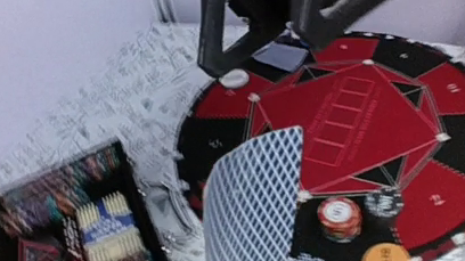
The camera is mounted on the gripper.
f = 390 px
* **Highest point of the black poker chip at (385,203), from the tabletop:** 3 centimetres
